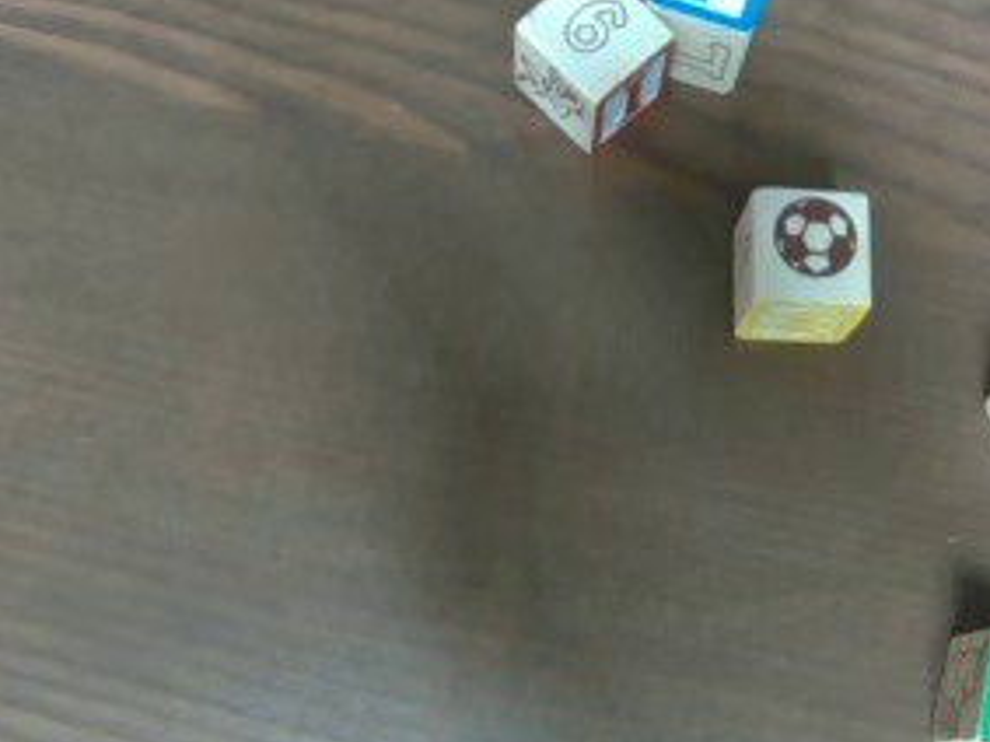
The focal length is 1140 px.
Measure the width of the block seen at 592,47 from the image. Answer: 1.4 inches
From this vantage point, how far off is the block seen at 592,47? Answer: 11.4 inches
